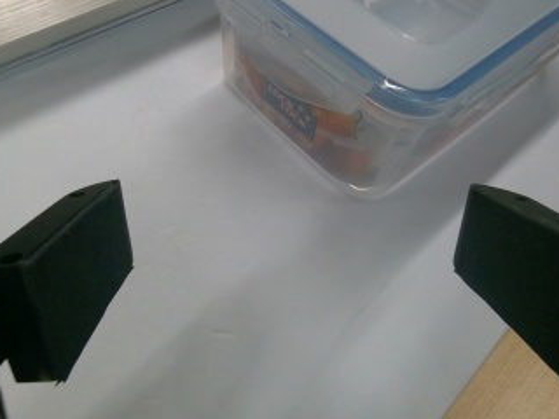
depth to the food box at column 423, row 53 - 5.3 inches
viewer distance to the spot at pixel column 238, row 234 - 6.5 inches
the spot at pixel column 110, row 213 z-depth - 3.5 inches
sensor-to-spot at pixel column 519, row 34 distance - 5.9 inches
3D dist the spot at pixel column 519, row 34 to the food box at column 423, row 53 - 1.8 inches
